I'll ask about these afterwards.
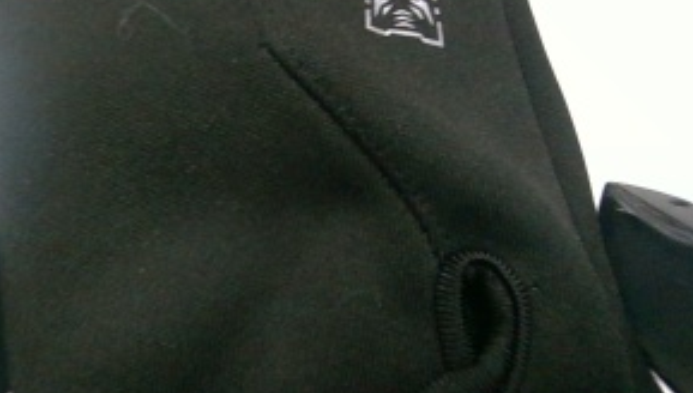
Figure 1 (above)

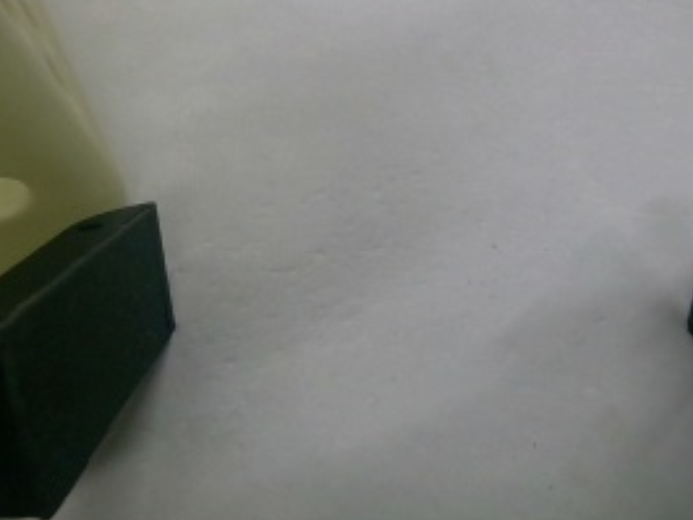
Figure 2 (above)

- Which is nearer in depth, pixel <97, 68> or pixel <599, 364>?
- Pixel <599, 364> is nearer.
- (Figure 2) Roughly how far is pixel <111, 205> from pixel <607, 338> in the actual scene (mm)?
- ~90 mm
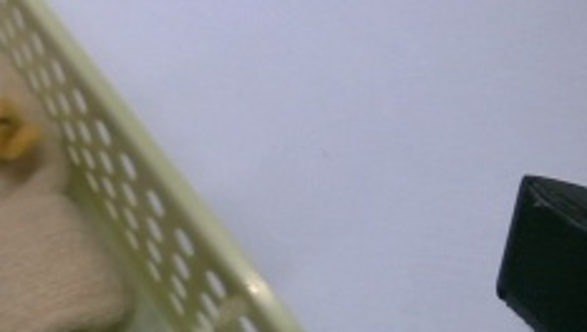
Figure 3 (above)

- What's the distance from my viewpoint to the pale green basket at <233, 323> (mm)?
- Its depth is about 145 mm.
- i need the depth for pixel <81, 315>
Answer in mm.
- 155 mm.
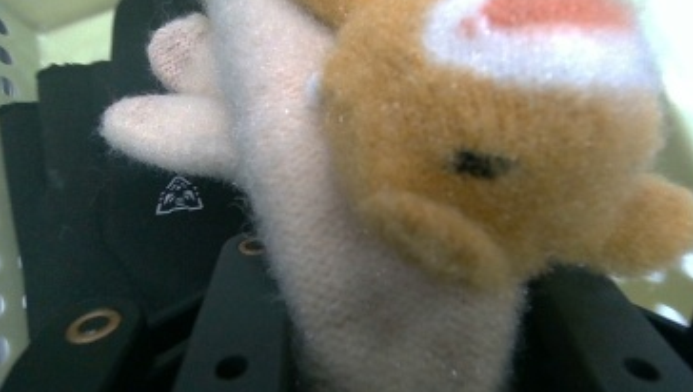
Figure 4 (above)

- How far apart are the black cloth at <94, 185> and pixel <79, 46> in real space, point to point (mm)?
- roughly 84 mm
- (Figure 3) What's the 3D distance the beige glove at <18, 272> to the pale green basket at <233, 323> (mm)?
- 70 mm or so.
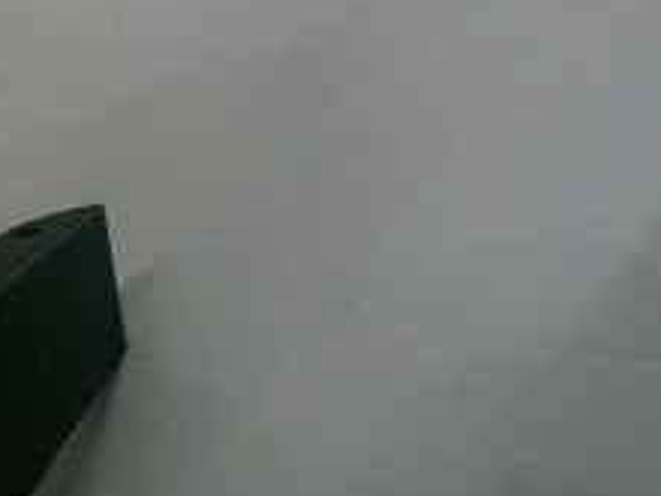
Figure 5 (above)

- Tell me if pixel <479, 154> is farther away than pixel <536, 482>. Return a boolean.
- True
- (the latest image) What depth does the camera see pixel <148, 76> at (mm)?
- Pixel <148, 76> sits about 121 mm away.
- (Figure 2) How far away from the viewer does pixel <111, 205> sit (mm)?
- Its depth is about 104 mm.
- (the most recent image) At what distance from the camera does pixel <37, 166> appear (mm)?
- Looks like 115 mm.
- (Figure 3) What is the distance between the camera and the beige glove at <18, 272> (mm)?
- Maybe 156 mm.
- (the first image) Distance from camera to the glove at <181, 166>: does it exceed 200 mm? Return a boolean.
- False
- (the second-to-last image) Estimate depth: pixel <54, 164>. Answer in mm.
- 145 mm from the camera.
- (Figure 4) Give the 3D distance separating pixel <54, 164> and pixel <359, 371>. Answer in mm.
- 138 mm or so.
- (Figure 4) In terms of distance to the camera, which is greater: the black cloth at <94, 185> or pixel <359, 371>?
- The black cloth at <94, 185> is more distant.
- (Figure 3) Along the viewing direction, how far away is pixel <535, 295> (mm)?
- Pixel <535, 295> sits about 87 mm away.
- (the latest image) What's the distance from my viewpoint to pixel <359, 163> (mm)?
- Its depth is about 112 mm.
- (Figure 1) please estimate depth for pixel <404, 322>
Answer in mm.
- Looks like 67 mm.
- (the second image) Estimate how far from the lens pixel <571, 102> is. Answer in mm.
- The camera is 114 mm from pixel <571, 102>.
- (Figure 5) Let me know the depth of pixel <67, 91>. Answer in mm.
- 121 mm from the camera.
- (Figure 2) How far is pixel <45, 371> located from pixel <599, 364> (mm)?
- ~81 mm
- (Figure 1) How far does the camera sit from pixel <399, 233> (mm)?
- 71 mm or so.
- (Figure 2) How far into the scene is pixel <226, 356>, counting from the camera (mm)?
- Around 99 mm.
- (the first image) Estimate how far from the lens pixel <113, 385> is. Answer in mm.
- Somewhere near 58 mm.
